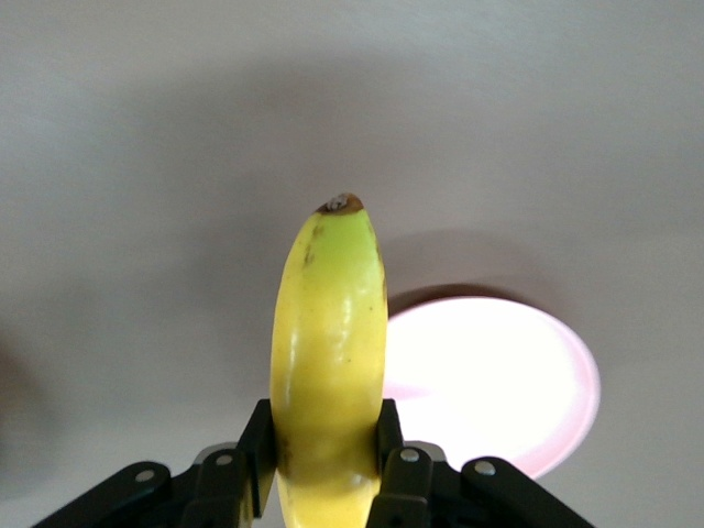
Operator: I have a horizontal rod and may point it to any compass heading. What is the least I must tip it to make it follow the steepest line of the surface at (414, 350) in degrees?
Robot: 2
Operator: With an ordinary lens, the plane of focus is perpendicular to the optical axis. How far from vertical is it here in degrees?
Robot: 64
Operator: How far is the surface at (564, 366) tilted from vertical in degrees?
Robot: 63
